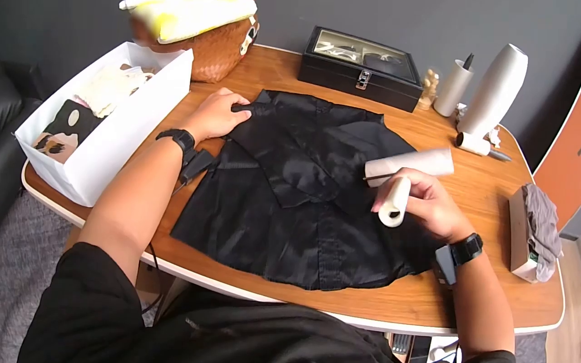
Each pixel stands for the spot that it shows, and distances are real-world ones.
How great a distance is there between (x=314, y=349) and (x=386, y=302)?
160mm

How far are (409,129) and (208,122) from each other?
0.462 m

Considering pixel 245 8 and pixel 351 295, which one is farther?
pixel 245 8

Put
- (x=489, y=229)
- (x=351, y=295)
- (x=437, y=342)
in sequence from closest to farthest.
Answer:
(x=351, y=295) < (x=489, y=229) < (x=437, y=342)

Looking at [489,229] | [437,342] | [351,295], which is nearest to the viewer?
[351,295]

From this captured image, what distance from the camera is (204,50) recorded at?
56.9cm

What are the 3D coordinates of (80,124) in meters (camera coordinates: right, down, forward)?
(-0.398, -0.101, 0.411)

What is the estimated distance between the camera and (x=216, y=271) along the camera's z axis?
365 mm

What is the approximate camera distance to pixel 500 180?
0.592 m

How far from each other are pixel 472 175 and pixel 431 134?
0.149 meters

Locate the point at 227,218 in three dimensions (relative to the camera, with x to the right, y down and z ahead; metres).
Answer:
(-0.097, 0.059, 0.424)

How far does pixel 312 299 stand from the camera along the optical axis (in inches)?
14.51

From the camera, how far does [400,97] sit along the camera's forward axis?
2.235 ft

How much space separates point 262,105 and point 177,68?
204mm

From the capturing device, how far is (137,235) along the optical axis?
1.088 ft

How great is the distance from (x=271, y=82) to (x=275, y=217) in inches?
14.80

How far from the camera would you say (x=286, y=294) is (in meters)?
0.367

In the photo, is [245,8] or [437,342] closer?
[245,8]

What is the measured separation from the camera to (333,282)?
391 mm

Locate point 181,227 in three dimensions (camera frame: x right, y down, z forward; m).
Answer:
(-0.167, 0.073, 0.405)

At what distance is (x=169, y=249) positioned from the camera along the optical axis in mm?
377

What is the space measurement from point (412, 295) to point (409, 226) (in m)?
0.118
